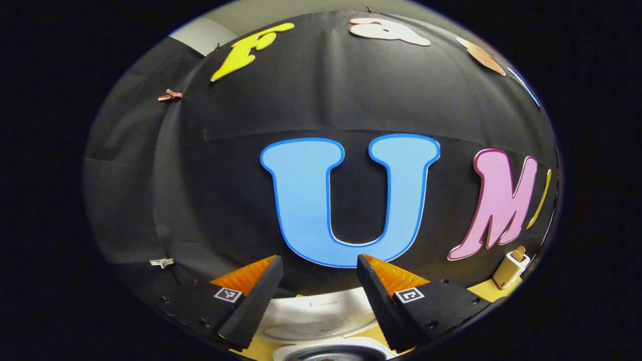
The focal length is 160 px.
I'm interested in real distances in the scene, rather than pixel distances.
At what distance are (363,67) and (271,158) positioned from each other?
30.4 centimetres

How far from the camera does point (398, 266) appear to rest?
30.8 cm

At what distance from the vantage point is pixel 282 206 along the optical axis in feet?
1.100

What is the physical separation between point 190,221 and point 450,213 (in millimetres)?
743

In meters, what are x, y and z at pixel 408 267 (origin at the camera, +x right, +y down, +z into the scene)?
(0.212, 0.225, 0.302)

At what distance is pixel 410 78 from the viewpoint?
0.223m

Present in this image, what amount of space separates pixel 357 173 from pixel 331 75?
9.58 inches

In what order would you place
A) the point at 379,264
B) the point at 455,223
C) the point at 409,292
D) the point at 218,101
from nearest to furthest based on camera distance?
the point at 409,292, the point at 379,264, the point at 455,223, the point at 218,101

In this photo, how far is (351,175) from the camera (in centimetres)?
29.4

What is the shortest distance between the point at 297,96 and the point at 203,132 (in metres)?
0.315

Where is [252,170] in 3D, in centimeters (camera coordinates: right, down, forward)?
(-15.6, -4.1, 34.1)

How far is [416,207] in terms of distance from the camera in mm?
273

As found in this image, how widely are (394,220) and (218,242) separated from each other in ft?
1.714

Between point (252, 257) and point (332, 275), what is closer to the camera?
point (332, 275)

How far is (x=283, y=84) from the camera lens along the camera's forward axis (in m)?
0.292

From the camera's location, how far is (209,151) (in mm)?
369

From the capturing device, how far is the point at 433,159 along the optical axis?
9.73 inches

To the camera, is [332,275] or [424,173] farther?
[332,275]

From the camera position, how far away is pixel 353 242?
313 mm

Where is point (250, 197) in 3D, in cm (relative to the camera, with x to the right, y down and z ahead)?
(-16.9, 3.1, 35.7)

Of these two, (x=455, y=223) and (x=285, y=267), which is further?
(x=285, y=267)

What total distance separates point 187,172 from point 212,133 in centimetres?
19.2

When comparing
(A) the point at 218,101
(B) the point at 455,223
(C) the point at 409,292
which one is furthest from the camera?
(A) the point at 218,101
